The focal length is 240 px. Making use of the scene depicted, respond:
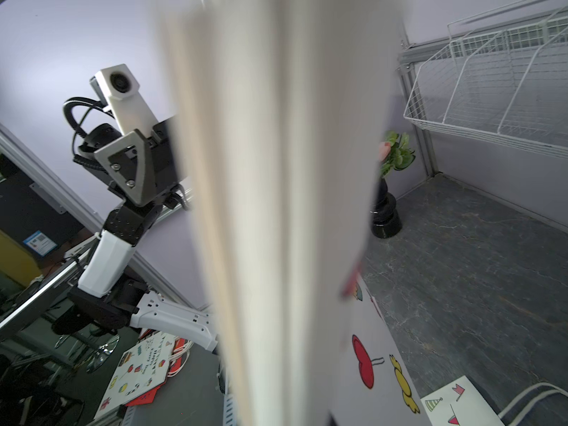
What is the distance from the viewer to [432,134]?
76.1 cm

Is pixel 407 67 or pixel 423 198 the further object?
pixel 423 198

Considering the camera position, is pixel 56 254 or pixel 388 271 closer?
pixel 388 271

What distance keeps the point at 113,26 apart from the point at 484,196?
1024 mm

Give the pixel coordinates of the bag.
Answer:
[273, 221]

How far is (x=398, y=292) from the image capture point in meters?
0.582

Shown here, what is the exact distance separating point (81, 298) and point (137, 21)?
0.584 meters

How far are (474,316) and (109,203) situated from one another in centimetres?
96.6

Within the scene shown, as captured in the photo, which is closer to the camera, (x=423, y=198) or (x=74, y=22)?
(x=74, y=22)

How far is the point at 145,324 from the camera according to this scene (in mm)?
486

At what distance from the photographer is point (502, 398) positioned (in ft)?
1.236

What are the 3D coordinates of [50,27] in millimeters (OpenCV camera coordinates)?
(-538, -398, 539)

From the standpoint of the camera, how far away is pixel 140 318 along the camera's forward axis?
18.83 inches

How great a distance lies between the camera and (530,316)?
427 mm

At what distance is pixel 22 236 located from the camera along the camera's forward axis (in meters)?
0.730

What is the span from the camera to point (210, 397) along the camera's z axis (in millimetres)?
633

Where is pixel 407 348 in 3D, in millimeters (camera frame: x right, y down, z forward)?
(250, 255, 490)

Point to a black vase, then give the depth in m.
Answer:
[386, 217], 0.687 m

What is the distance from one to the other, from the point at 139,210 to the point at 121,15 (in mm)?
499
